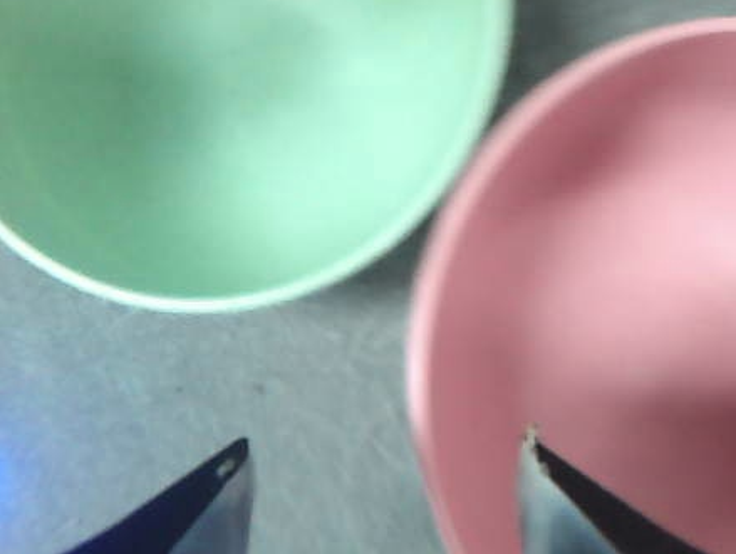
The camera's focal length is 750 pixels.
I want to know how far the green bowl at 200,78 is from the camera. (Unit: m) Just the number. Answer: 0.253
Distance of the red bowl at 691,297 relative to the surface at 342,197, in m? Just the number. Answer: 0.111
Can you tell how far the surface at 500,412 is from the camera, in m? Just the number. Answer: 0.210
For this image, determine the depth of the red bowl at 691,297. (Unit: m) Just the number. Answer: 0.227
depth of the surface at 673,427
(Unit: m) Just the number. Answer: 0.223
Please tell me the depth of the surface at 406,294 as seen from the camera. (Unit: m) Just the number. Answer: 0.247
